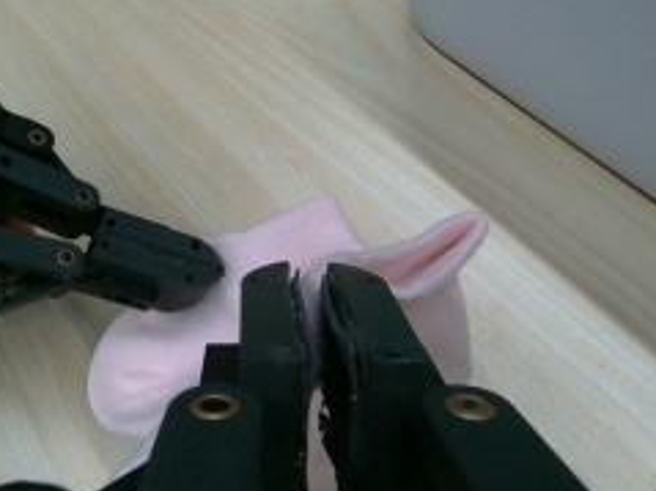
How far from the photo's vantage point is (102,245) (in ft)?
0.540

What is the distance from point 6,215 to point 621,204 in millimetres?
199

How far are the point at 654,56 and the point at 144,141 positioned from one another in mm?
177

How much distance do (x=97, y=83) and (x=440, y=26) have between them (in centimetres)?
14.7

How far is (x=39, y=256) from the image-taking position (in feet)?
0.498

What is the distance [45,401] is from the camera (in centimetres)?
18.9

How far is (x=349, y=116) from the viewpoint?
241 mm

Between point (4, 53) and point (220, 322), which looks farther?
point (4, 53)

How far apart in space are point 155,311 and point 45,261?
0.134 ft

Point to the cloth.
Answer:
(429, 270)

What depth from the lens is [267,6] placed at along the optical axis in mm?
276

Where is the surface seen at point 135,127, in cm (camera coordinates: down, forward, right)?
(-5.0, 24.6, -8.1)

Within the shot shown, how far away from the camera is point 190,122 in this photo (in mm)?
245

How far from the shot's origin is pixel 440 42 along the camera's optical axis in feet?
0.809

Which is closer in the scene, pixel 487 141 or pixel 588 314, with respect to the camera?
pixel 588 314

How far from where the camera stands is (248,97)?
0.250 meters

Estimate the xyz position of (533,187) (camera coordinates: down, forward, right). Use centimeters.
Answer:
(-2.0, 21.9, 7.1)

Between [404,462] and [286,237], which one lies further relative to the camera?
[286,237]
